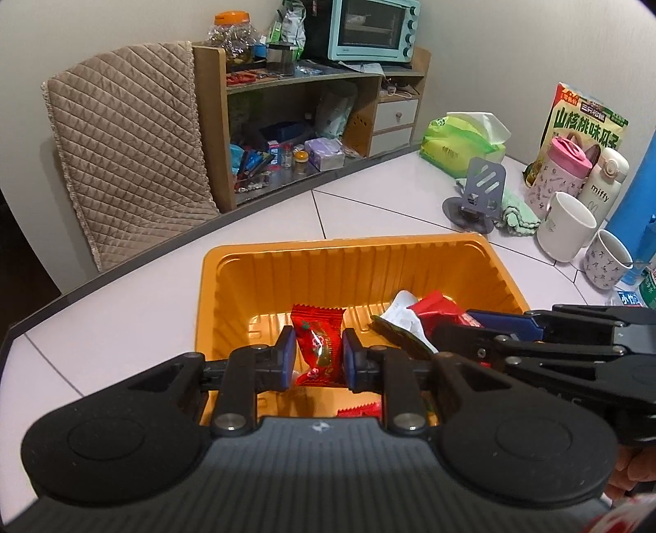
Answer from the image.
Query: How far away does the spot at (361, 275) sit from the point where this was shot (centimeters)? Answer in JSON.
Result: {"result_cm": 28.1}
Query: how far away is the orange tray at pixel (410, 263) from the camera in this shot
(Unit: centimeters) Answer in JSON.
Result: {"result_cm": 28.5}
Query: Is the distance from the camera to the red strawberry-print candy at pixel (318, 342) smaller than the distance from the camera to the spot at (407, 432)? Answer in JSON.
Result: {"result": false}
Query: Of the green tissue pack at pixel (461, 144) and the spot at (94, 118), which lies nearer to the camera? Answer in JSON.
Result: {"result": "green tissue pack at pixel (461, 144)"}
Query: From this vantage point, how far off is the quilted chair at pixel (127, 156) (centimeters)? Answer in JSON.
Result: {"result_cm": 70.2}
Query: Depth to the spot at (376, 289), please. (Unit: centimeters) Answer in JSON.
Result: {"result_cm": 29.4}
